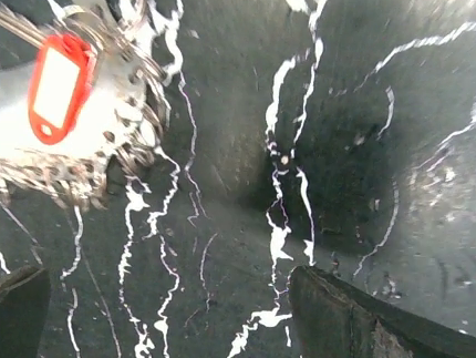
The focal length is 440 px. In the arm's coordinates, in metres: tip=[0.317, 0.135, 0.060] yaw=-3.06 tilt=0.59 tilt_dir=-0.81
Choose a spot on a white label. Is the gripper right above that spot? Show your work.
White label: pixel (61, 72)
Going straight down, the gripper lands at: (198, 213)
Offset right in the picture ≈ -0.059 m
Offset up in the picture ≈ 0.056 m
Picture right, in the arm's axes = (cos(yaw), sin(yaw)) = (cos(-3.06), sin(-3.06)) = (-0.997, -0.082)
Picture up, in the arm's axes = (-sin(yaw), cos(yaw)) = (0.082, -0.997)
Move = offset right × picture right + offset up × picture up = -0.059 × (-0.997, -0.082) + 0.056 × (0.082, -0.997) = (0.063, -0.051) m
Target = tip + move = (0.317, 0.135) + (0.063, -0.051) = (0.380, 0.084) m
Distance to move = √(0.063² + (-0.051)²) = 0.081 m
Lined up (within 0.02 m)? 0.081 ≥ 0.02, so no
